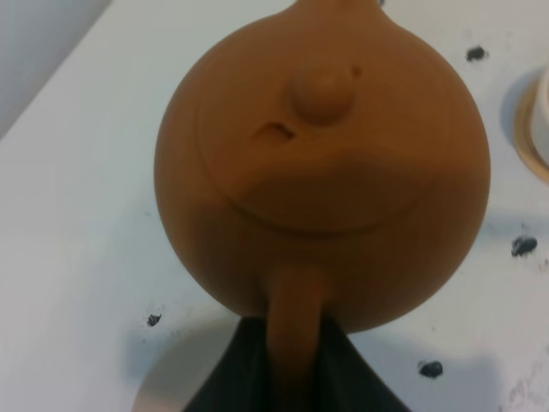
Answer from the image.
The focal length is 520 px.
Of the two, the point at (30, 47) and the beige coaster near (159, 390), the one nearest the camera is the beige coaster near (159, 390).
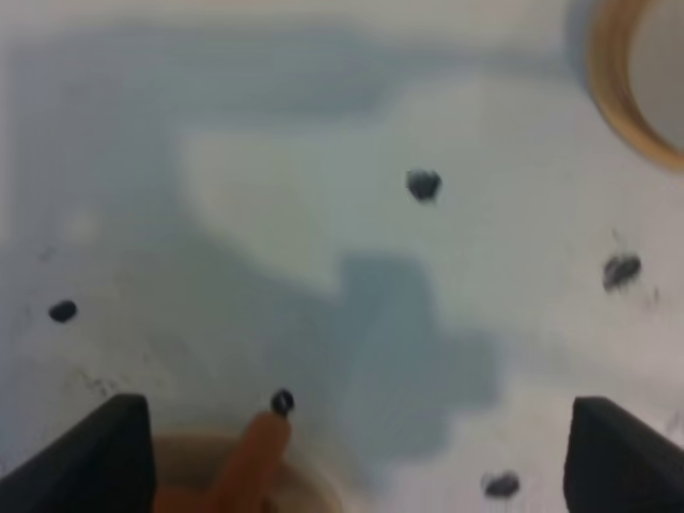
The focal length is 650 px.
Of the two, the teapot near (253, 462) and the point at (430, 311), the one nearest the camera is the teapot near (253, 462).
